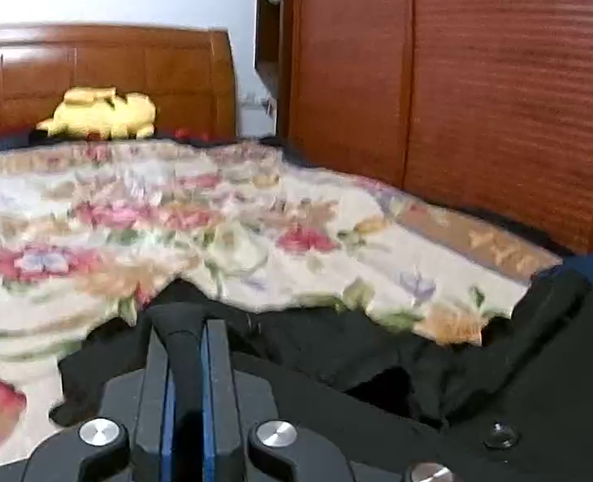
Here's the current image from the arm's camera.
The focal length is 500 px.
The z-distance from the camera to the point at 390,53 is 1.445 m.
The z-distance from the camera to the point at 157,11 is 1.966 m.
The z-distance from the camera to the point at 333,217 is 1.153 m.
